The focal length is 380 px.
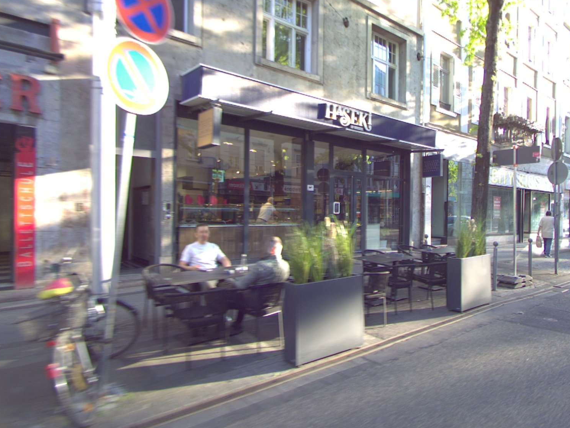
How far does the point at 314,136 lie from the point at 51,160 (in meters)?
6.40

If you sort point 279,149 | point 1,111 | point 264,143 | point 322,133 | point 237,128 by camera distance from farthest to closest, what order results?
point 279,149 → point 264,143 → point 322,133 → point 237,128 → point 1,111

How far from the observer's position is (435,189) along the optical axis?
16718mm

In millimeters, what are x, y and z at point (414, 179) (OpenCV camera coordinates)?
(4590, -1168, 13212)

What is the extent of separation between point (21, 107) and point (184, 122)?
304cm

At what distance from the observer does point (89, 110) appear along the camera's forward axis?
24.2 feet

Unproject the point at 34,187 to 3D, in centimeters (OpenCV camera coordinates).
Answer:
(-432, -44, 682)

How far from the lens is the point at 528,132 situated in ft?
58.0

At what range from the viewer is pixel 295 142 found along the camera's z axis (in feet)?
35.9

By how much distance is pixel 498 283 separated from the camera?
8.06 metres

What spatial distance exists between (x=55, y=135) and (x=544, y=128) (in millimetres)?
23279

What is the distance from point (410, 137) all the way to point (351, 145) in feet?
5.96

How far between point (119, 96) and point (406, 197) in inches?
459

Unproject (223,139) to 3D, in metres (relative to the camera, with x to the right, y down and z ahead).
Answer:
(-1.58, -1.87, 9.98)

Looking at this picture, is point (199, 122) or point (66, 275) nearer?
point (66, 275)

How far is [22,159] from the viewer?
22.1ft

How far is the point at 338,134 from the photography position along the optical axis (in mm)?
11337

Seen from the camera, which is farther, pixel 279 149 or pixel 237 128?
pixel 279 149

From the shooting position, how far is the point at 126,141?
7.79m

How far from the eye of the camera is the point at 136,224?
9829mm

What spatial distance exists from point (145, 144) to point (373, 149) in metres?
7.74

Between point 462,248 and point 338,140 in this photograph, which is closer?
point 462,248

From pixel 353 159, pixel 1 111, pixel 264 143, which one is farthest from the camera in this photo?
pixel 353 159
